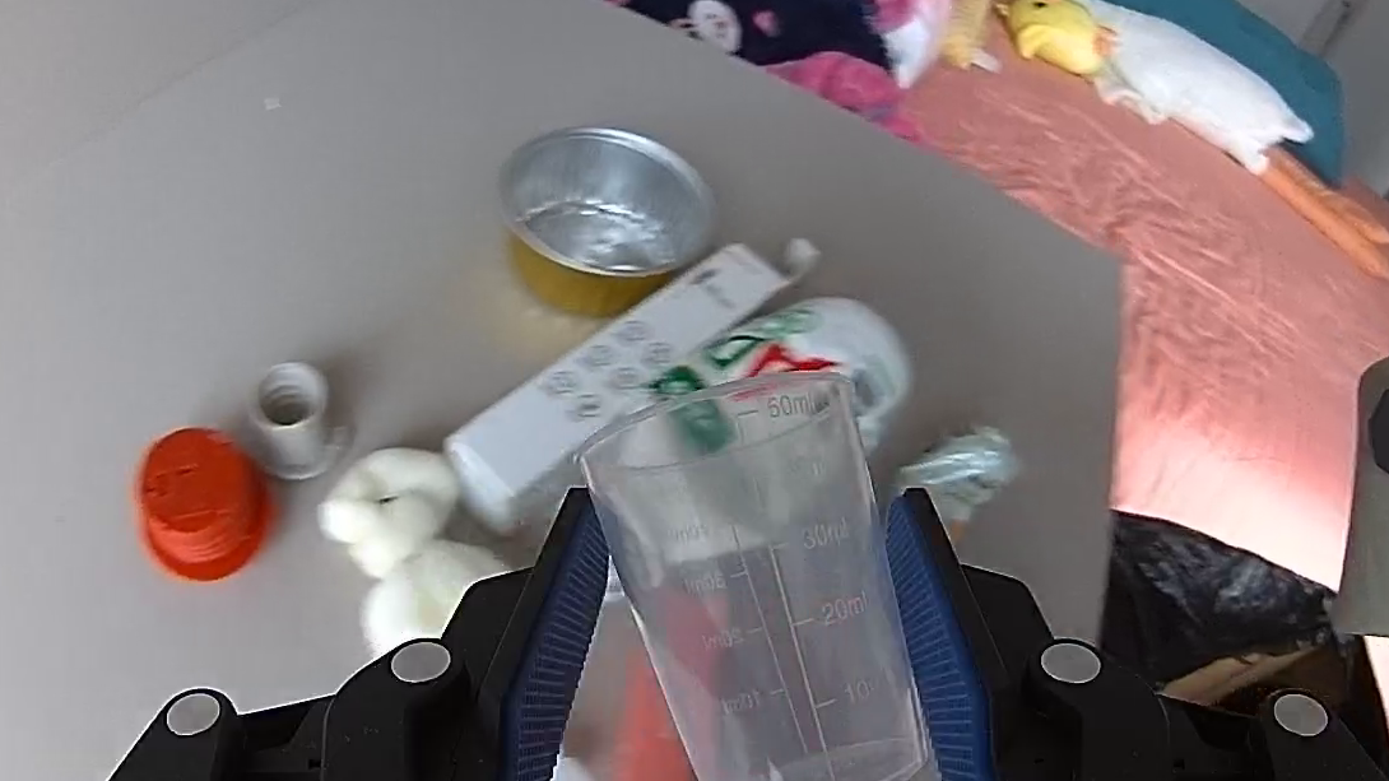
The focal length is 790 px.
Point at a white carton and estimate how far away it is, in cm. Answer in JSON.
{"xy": [609, 394], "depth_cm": 24.5}
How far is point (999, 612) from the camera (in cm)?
8.8
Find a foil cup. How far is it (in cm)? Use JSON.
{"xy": [609, 215], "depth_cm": 32.8}
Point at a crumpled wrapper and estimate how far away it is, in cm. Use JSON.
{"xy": [960, 464], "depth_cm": 25.9}
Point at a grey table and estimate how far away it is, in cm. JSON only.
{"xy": [214, 215], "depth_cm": 27.0}
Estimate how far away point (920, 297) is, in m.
0.364
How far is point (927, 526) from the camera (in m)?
0.105
